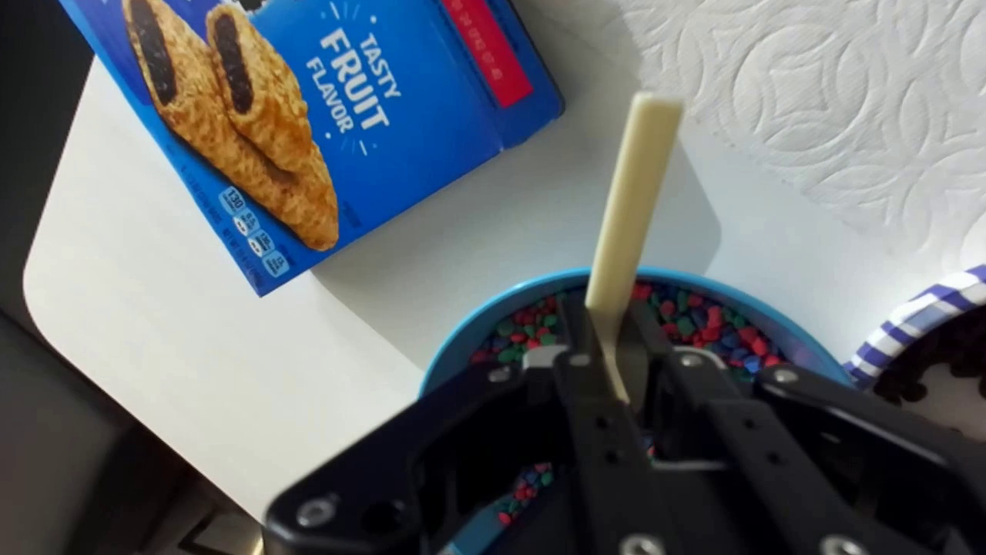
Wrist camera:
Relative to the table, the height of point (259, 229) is 43 mm.
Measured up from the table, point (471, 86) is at 40 mm.
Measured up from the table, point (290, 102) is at 43 mm.
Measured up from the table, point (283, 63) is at 43 mm.
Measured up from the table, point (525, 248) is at 0 mm.
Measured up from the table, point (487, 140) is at 41 mm.
